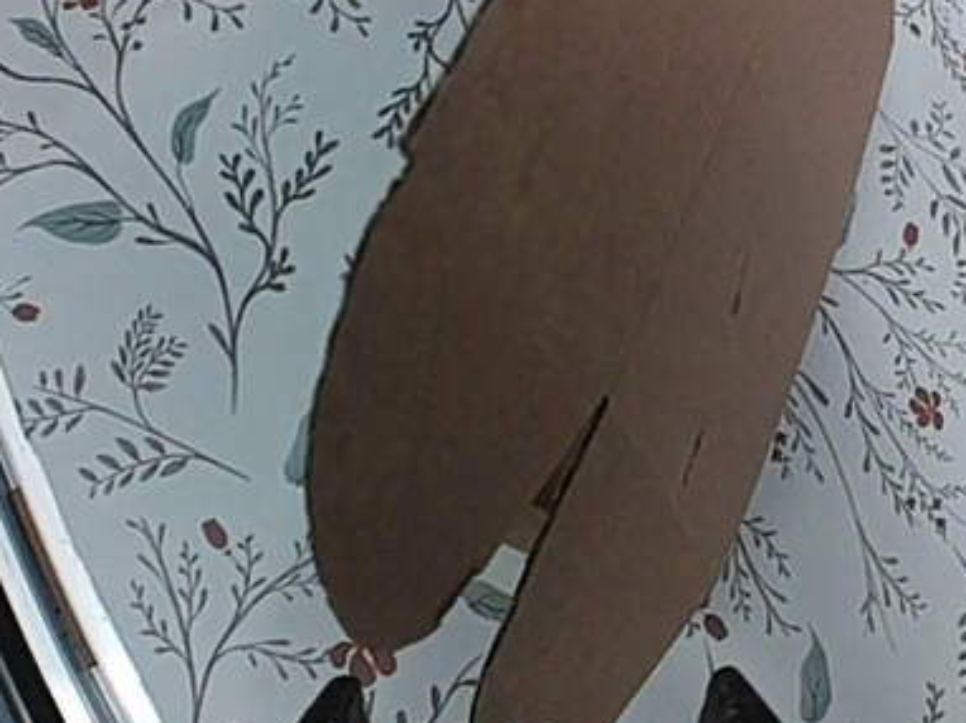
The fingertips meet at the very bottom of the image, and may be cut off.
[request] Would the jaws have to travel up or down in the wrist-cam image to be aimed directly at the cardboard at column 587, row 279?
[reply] up
